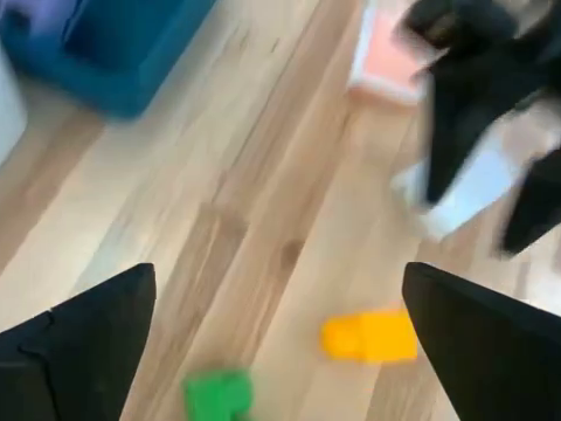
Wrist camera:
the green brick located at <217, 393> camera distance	22.0 cm
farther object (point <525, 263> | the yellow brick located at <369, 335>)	point <525, 263>
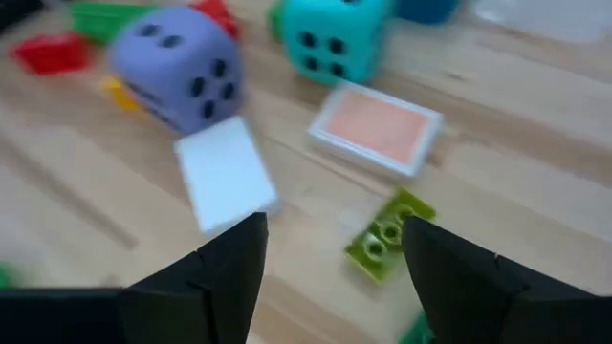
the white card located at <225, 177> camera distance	24.3 cm
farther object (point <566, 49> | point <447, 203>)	point <566, 49>
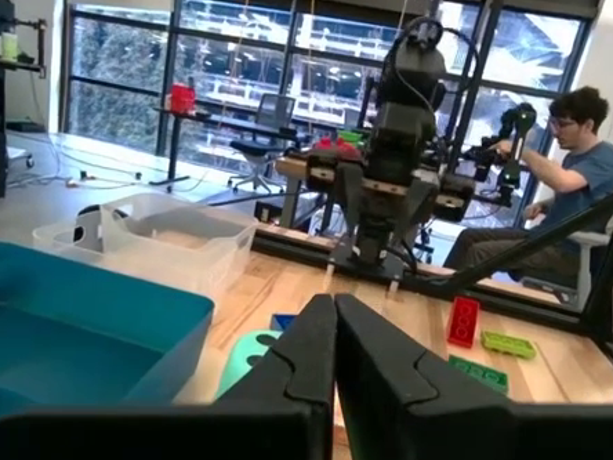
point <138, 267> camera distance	59.0 cm
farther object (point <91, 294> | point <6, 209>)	point <6, 209>
